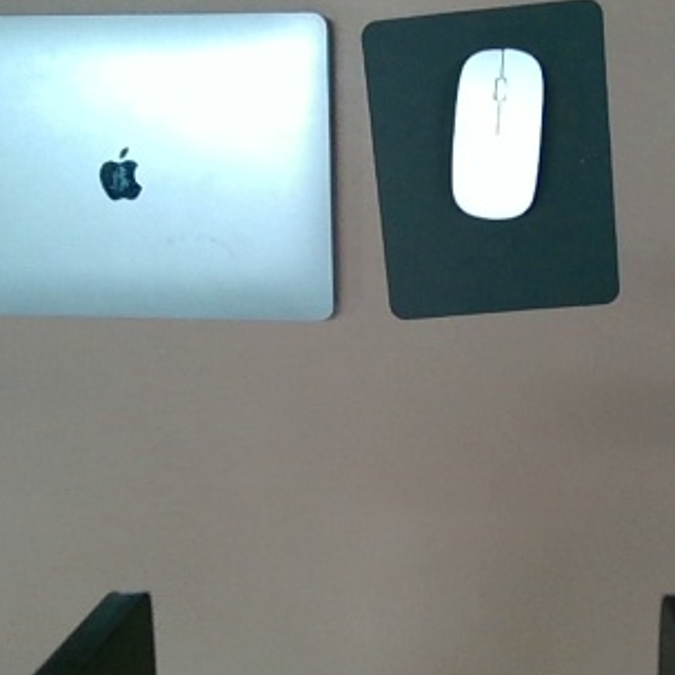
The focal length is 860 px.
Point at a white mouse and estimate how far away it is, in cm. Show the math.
Location: (500, 83)
Opposite edges: (493, 219), (500, 50)
Size in the image = sqrt((500 - 493)**2 + (219 - 50)**2) = 169 px
Physical size ~ 11.3 cm
Distance = focal length * physical size / size in the image = 860 * 11.3 / 169 = 57.5 cm
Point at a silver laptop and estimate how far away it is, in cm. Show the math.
Location: (121, 165)
Opposite edges: (116, 15), (119, 313)
Size in the image = sqrt((119 - 116)**2 + (313 - 15)**2) = 298 px
Physical size ~ 20.9 cm
Distance = focal length * physical size / size in the image = 860 * 20.9 / 298 = 60.3 cm
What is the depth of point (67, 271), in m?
0.626
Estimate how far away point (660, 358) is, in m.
0.621
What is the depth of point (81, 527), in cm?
67.2
